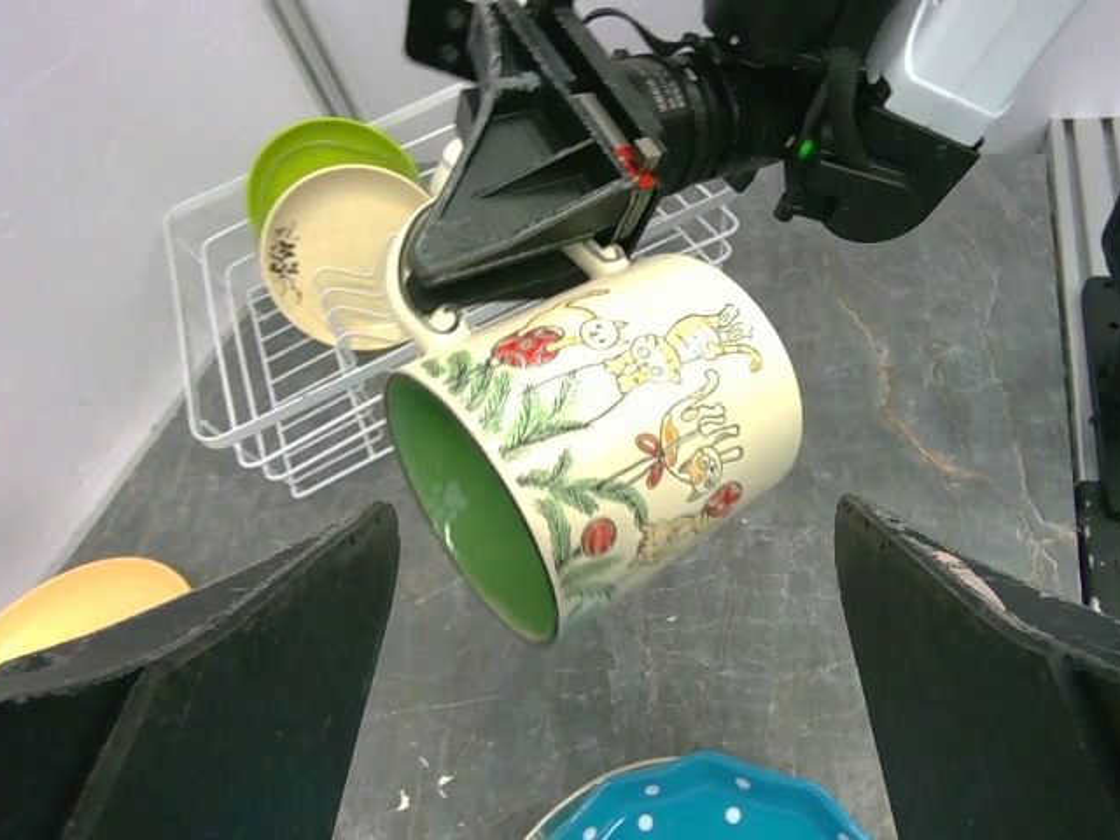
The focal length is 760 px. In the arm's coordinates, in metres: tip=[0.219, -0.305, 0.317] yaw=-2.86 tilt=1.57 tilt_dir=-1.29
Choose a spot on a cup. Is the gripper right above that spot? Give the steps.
Cup: pixel (592, 415)
Spot straight below the gripper: (756, 833)
Offset right in the image ≈ -0.016 m
Offset up in the image ≈ 0.061 m
Image right, in the arm's axes = (cos(yaw), sin(yaw)) = (cos(-2.86), sin(-2.86)) = (-0.961, -0.278)
Image up, in the arm's axes = (-sin(yaw), cos(yaw)) = (0.278, -0.961)
Move = offset right × image right + offset up × image up = -0.016 × (-0.961, -0.278) + 0.061 × (0.278, -0.961) = (0.032, -0.054) m
Goal = tip + move = (0.219, -0.305) + (0.032, -0.054) = (0.251, -0.359) m
Distance to move = √(0.032² + (-0.054)²) = 0.063 m
Lined up (within 0.02 m)? 0.063 ≥ 0.02, so no
